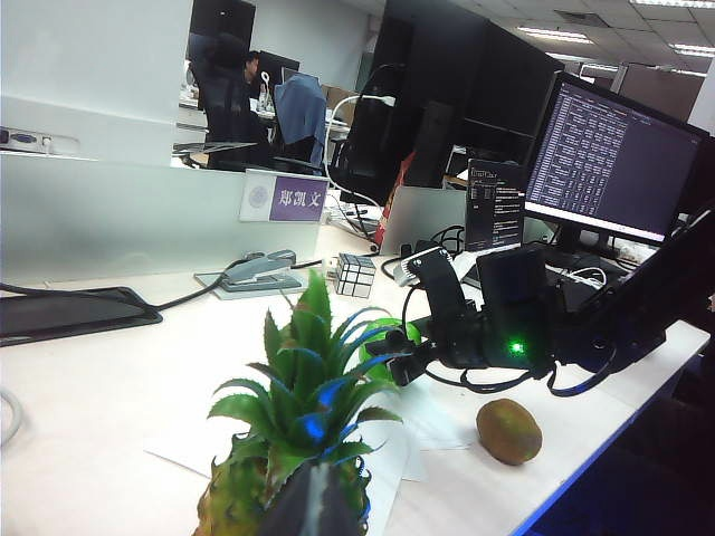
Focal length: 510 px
the spot at pixel (116, 457) camera distance ... 415 mm.
the spot at pixel (390, 475) depth (from camera) ... 470 mm.
the spot at pixel (487, 315)-the spot at pixel (220, 283) closer to camera ... The spot at pixel (487, 315).
the spot at pixel (135, 73) distance from viewpoint ... 777 mm.
the spot at pixel (504, 19) depth ... 6123 mm.
depth to the spot at pixel (609, 30) ... 5588 mm.
